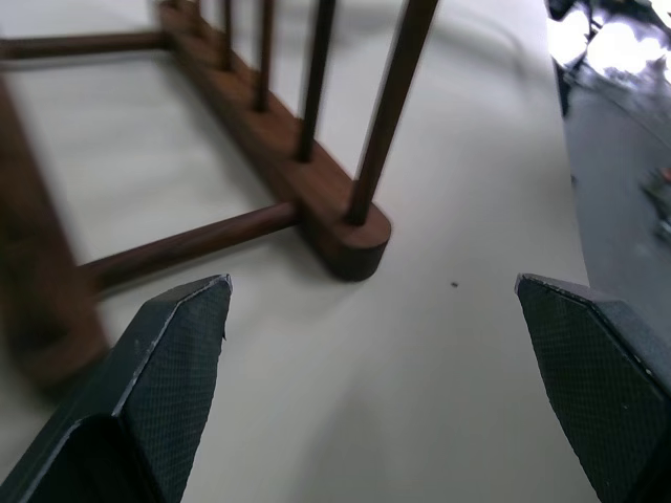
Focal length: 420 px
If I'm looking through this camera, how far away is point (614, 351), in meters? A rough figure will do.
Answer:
0.07 meters
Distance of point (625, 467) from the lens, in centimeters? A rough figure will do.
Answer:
6 centimeters
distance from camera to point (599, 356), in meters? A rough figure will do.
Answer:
0.07 meters
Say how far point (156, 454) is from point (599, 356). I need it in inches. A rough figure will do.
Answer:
3 inches
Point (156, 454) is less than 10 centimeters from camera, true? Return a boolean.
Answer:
true
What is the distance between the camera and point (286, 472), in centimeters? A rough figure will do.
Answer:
11 centimeters
